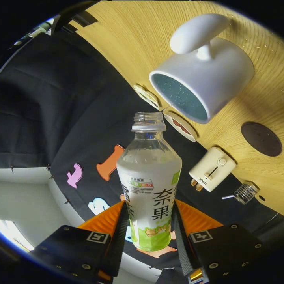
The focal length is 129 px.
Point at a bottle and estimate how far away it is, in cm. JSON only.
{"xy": [150, 185], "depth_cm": 9.5}
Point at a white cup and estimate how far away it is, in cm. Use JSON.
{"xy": [206, 77], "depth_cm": 9.0}
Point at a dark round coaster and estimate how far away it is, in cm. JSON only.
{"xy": [261, 139], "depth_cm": 19.8}
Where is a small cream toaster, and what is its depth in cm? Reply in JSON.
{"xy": [212, 168], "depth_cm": 44.8}
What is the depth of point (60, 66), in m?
0.593
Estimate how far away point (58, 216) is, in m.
2.000
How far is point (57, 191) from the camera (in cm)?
211.0
